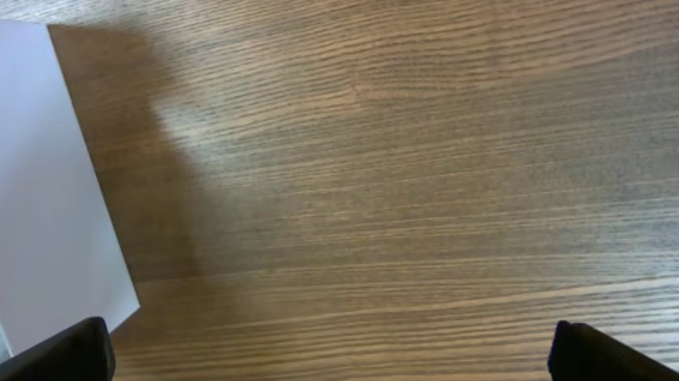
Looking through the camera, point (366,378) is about 29.4 centimetres away.
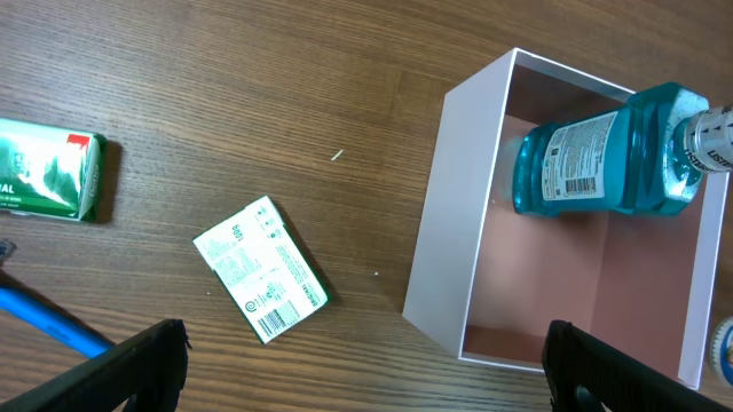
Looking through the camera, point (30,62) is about 24.2 centimetres away.
